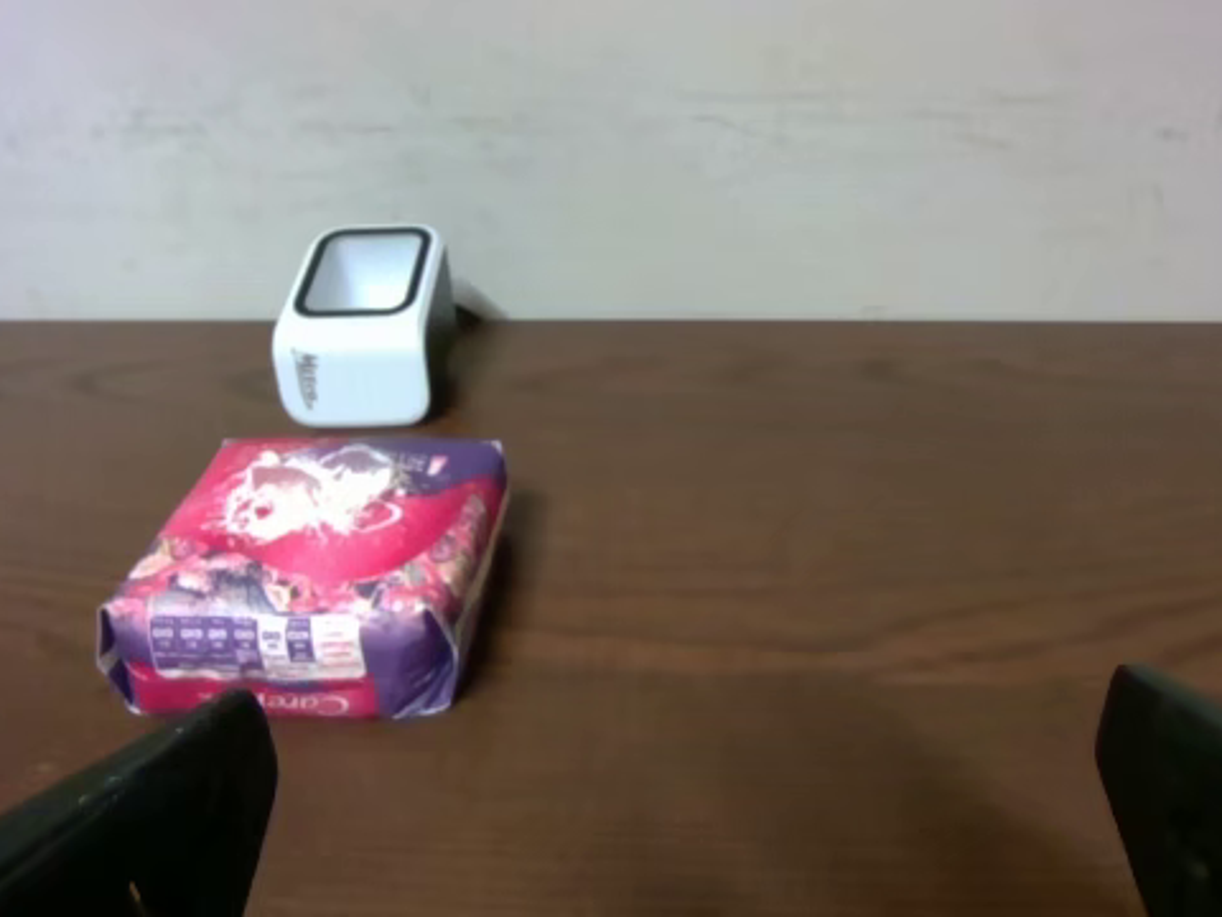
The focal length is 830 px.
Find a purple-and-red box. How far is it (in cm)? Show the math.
Pixel: (299, 594)
Endpoints: (133, 571), (481, 580)
Span in the image = √((481 − 133)² + (580 − 571)²) = 348 px
Real span ≈ 12.2 cm
Depth = focal length × real span / span in the image = 830 × 12.2 / 348 = 29.1 cm
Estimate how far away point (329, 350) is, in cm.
45.6
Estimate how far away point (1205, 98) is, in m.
0.500
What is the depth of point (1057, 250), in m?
0.555
